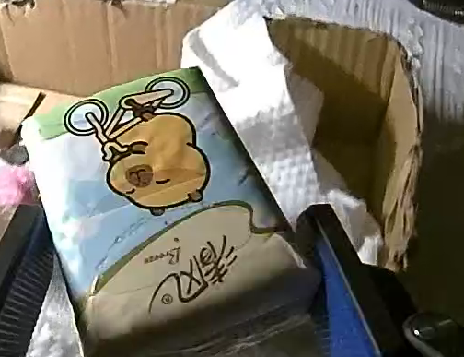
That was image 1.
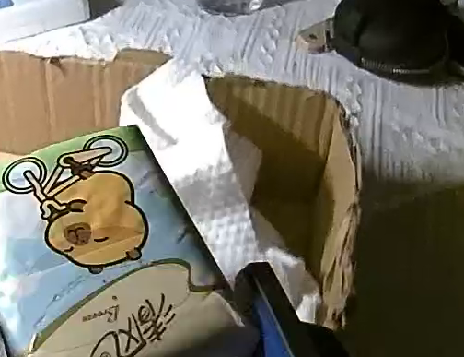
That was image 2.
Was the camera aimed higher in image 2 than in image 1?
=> Yes.
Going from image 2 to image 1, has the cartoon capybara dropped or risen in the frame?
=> Risen.
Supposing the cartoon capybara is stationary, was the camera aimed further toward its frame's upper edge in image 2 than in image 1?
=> Yes.
